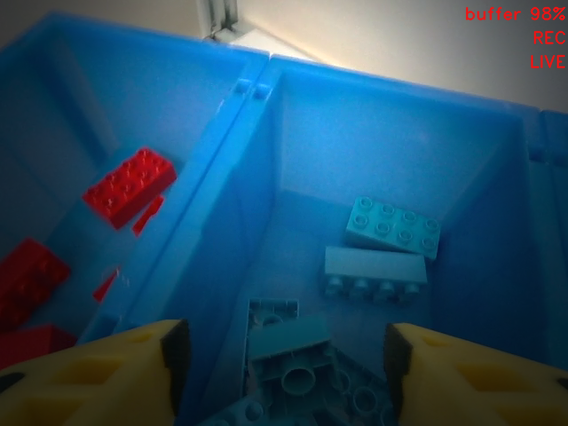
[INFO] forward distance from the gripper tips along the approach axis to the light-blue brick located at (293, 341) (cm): 3
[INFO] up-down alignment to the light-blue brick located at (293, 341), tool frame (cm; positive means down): 3
